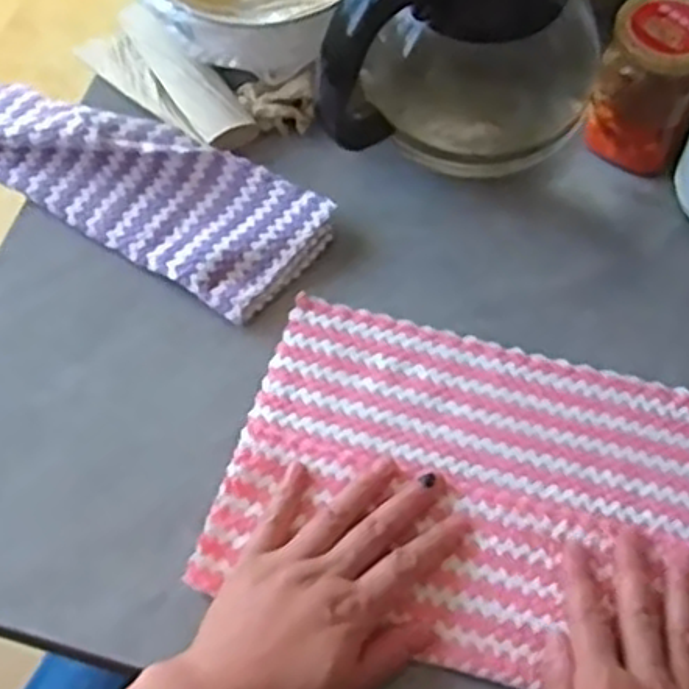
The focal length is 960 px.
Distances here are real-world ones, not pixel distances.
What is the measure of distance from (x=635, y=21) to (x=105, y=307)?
1.241 feet

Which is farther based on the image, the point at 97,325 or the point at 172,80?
the point at 172,80

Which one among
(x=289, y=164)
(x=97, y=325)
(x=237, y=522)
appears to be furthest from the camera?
(x=289, y=164)

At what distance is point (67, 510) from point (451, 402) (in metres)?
0.234

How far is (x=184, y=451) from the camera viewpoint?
57.7 centimetres

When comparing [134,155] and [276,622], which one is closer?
[276,622]

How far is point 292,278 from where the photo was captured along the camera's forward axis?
2.037 feet

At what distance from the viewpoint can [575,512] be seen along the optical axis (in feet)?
1.768

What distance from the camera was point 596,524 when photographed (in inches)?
21.03

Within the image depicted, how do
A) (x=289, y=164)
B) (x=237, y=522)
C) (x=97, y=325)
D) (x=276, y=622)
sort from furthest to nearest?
1. (x=289, y=164)
2. (x=97, y=325)
3. (x=237, y=522)
4. (x=276, y=622)

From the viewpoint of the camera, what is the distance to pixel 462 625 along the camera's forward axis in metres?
0.513

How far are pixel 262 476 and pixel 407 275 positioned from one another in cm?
17.0

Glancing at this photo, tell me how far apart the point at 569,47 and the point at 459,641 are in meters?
0.378

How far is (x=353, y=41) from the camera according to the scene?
0.564 metres

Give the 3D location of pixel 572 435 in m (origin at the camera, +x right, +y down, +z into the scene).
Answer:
(0.134, 0.053, 0.563)

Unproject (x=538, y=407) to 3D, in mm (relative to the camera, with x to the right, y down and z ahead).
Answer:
(115, 37, 572)

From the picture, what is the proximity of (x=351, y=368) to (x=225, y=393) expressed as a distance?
79mm

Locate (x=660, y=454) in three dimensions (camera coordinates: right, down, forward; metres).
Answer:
(0.182, 0.063, 0.555)

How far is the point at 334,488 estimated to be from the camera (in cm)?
55.0

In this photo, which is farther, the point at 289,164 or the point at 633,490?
the point at 289,164

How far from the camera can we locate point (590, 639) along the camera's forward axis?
1.575 ft

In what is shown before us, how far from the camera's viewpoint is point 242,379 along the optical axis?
1.946ft

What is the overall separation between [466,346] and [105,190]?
0.874 ft
